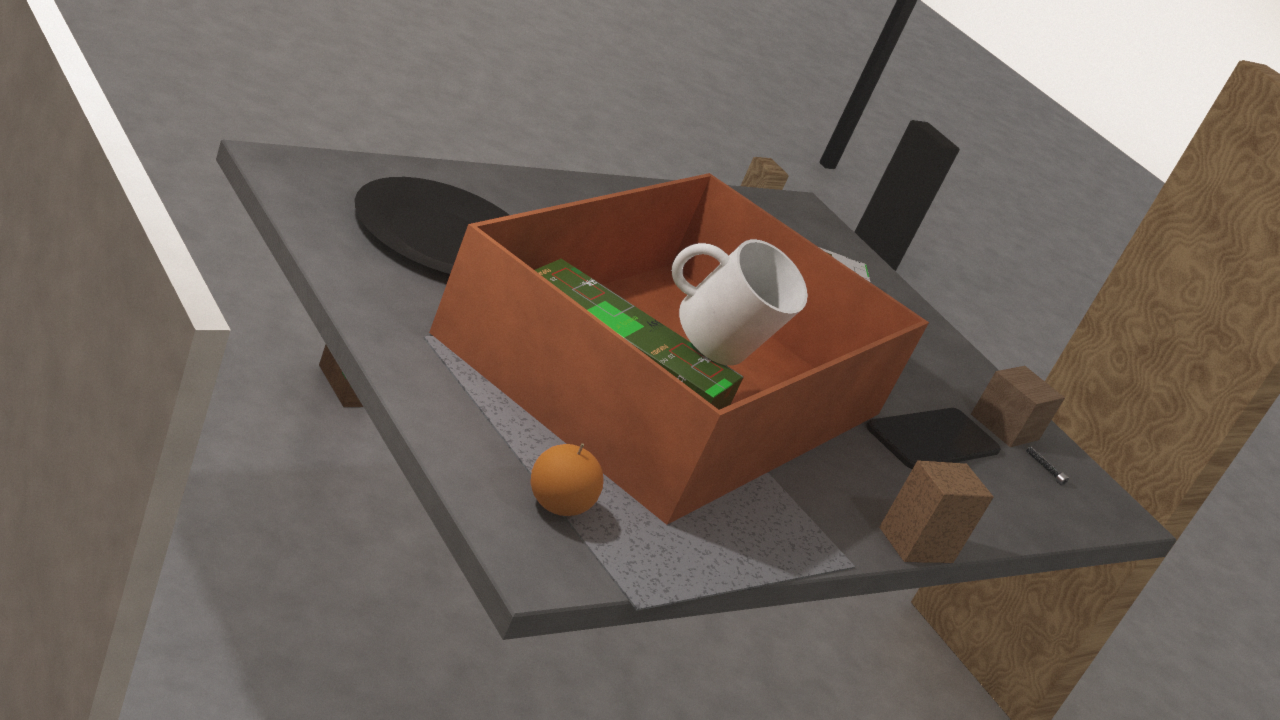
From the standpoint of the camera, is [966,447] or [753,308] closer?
[753,308]

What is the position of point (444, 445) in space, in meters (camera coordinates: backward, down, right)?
(-1.317, 0.072, -0.166)

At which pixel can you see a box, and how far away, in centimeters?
(935, 512), 140.5 centimeters

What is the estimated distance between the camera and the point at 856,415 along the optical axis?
1.59 m

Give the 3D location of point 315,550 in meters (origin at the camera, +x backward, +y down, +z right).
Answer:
(-2.488, 0.305, -0.519)

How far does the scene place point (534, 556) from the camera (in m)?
1.24

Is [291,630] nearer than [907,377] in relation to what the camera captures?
No

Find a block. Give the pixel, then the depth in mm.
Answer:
(1017, 406), 1697 mm

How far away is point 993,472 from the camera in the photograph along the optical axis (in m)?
1.65

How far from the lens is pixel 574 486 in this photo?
1259 mm

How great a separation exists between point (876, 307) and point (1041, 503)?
0.27 metres

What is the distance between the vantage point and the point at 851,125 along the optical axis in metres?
4.77

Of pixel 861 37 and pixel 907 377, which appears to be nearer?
pixel 907 377

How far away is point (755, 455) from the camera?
4.637 feet

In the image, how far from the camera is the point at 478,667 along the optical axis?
240.4 cm

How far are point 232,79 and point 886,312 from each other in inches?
102.17

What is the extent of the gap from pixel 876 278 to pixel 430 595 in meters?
0.96

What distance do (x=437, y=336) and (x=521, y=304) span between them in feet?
0.36

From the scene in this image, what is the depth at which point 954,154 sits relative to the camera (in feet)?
13.66
